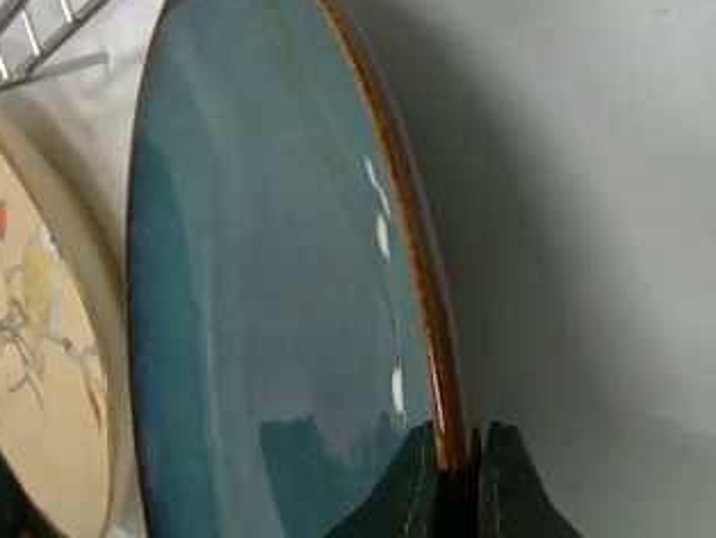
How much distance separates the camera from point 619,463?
The camera is 16.9cm from point 619,463.
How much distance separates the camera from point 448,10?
The camera is 17.9cm from point 448,10.
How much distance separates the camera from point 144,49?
The camera is 29.1cm from point 144,49.
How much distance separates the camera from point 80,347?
The camera is 34.1cm from point 80,347.
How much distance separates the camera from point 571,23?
The camera is 15.5cm from point 571,23.
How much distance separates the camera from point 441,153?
The camera is 19.1cm from point 441,153.
